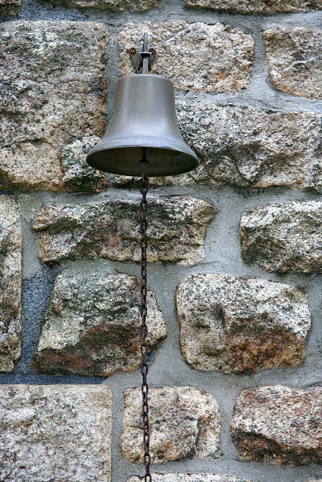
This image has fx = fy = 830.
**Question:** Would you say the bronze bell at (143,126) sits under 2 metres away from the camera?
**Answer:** Yes.

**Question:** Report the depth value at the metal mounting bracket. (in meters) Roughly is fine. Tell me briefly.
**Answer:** 1.4 metres from the camera.

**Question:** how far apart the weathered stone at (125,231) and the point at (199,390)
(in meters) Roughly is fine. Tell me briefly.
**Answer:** They're about 0.3 metres apart.

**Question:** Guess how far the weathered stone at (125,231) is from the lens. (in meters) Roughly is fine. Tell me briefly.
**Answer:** That's 1.5 metres.

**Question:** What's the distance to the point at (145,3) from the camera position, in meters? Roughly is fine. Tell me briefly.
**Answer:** Approximately 1.5 metres.

